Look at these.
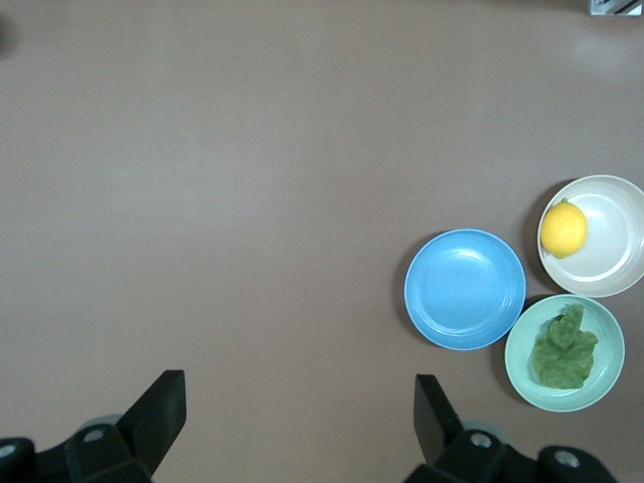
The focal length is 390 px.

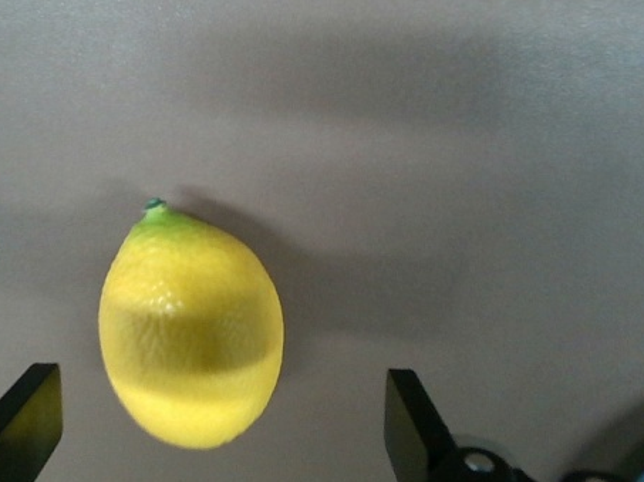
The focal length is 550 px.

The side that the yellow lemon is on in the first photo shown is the right.
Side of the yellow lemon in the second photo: left.
